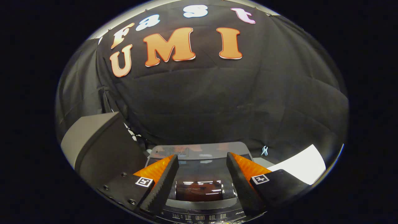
**Question:** I'd like the distance from the camera to the surface at column 182, row 137. [centimeters] Answer in JSON.
**Answer:** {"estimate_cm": 100.2}

**Question:** what is distance between the surface at column 239, row 47 and the surface at column 264, row 157
[centimeters] Answer in JSON.
**Answer:** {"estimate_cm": 140.2}

**Question:** Given 70 centimeters, is the surface at column 186, row 143 nearer the camera than that? Answer in JSON.
**Answer:** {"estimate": false}

